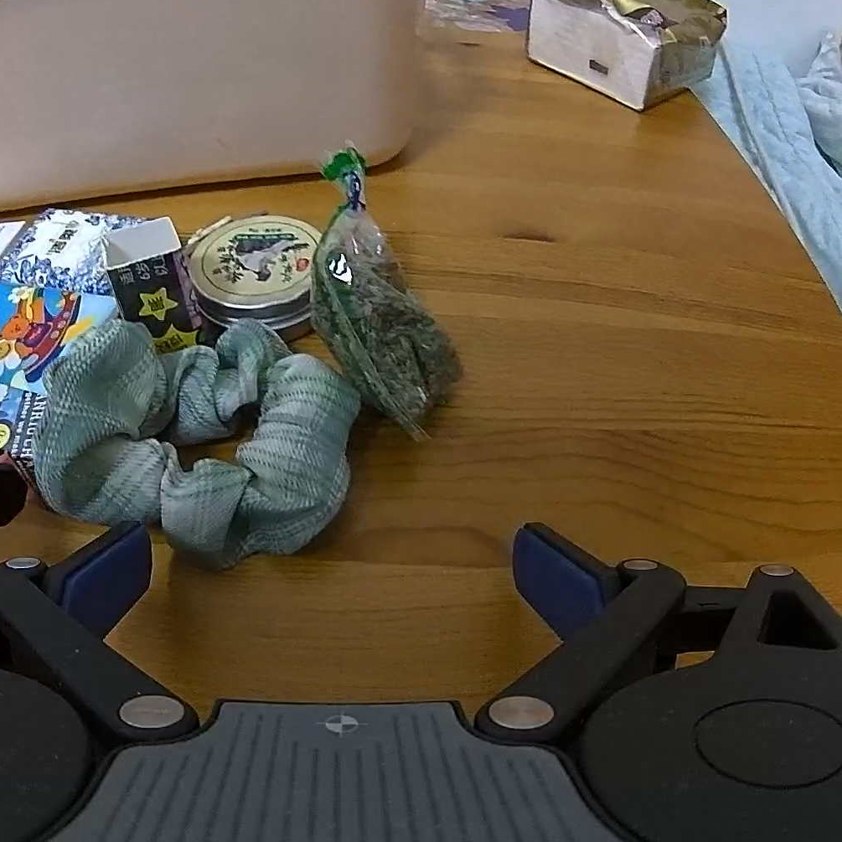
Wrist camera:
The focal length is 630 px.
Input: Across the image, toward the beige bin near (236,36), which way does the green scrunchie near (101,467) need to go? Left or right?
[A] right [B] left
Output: [A] right
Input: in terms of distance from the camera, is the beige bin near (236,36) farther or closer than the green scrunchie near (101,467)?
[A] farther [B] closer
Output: [A] farther
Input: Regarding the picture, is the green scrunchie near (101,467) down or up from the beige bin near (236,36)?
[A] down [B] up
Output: [A] down
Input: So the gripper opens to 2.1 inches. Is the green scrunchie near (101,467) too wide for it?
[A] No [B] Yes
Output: [B] Yes
